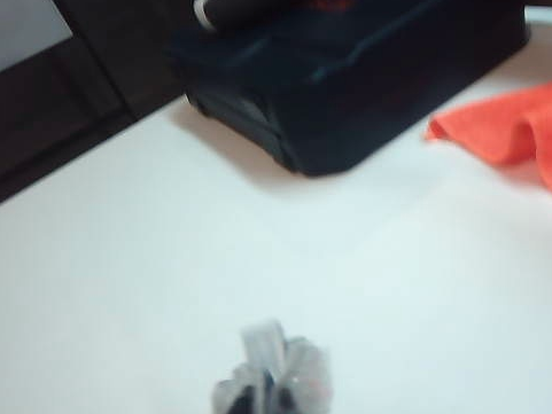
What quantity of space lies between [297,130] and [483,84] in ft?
0.599

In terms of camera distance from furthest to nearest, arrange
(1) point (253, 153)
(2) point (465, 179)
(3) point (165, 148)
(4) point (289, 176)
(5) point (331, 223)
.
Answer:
(3) point (165, 148), (1) point (253, 153), (4) point (289, 176), (5) point (331, 223), (2) point (465, 179)

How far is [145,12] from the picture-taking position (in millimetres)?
2411

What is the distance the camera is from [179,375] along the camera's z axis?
13.64 inches

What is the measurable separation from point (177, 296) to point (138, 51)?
224.5 centimetres

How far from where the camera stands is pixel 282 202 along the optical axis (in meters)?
0.454

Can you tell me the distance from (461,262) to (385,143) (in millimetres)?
162

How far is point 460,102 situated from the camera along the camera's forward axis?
0.458 metres

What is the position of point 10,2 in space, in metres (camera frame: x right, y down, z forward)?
(-0.982, -0.760, 2.007)

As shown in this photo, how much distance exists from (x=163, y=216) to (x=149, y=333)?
6.15 inches

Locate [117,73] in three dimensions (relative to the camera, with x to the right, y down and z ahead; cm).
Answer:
(-71.3, -60.3, 241.6)

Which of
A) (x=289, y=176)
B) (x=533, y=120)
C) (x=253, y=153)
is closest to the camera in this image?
(x=533, y=120)

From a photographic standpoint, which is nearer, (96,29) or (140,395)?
(140,395)

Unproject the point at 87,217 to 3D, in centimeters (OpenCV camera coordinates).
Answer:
(-20.6, 1.1, 59.4)

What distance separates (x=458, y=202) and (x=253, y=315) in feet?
0.535

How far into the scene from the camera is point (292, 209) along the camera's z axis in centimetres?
43.9

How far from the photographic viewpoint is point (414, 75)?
0.436 metres

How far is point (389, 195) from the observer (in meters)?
0.397

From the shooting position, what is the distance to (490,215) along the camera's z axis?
0.336 m

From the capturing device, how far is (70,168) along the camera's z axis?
746 millimetres

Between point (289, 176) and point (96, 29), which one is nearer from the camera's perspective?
point (289, 176)

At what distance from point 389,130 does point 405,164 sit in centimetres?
4.3
